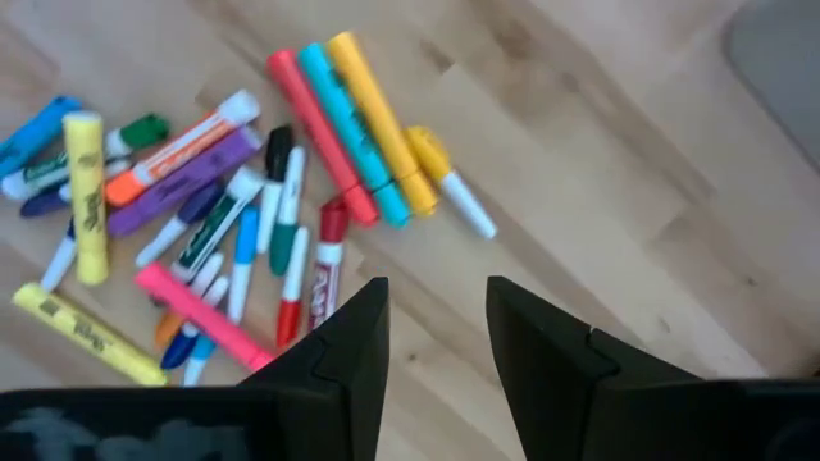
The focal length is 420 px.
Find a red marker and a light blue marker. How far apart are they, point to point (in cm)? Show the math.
Red marker: at (283, 68), depth ≈ 25.0 cm
Light blue marker: at (346, 117), depth ≈ 25.4 cm
Difference across the image ≈ 4.7 cm
Depth difference = 25.4 − 25.0 = 0.4 cm
Distance = √(difference across the image² + depth difference²) = √(4.7² + 0.4²) = 4.7 cm
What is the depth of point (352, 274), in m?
0.291
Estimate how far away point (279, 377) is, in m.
0.059
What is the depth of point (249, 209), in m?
0.277
